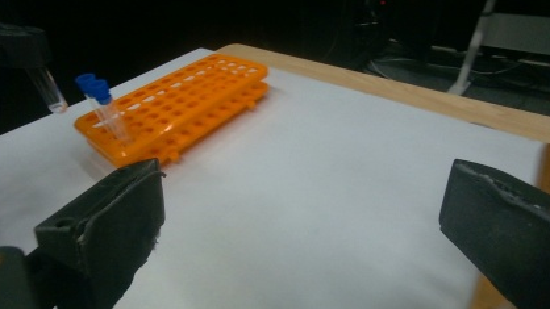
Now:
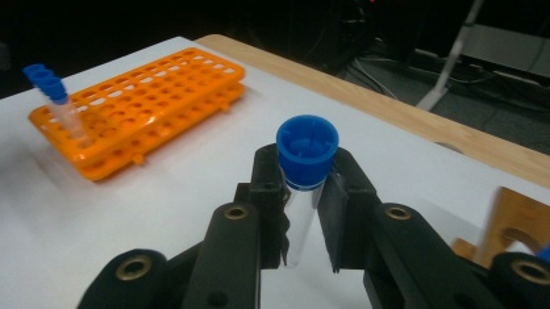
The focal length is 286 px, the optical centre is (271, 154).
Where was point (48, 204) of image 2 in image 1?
hidden
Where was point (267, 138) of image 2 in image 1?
[297, 130]
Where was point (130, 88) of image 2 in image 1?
[162, 93]
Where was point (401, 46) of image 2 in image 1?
[417, 44]
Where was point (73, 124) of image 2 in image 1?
[115, 126]
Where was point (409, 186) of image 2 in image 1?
[444, 163]
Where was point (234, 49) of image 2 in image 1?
[254, 55]
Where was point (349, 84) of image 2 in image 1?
[370, 76]
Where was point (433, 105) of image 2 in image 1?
hidden
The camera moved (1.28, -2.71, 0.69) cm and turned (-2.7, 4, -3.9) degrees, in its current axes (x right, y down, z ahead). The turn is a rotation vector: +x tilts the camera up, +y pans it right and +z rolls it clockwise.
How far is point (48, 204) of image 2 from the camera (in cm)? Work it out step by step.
Match in image 1: hidden, so can't triangulate
Estimated depth: about 29.1 cm
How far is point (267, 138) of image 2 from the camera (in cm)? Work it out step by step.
Match in image 1: (297, 130)
Lens distortion: small
Without the rotation = (297, 130) rotated by (2.7, -4, 3.9) degrees = (279, 118)
Parallax in y = 118 - 138 = -20 px
Pixels from centre = 118 - 154 = -36 px
Depth = (focal length * move down - pixels from centre * move ahead) / parallax = (286 * (-2.71) - (-36) * 0.69) / (-20) = (-775.06 - (-24.84)) / (-20) = -750.22 / (-20) = 37.5 cm
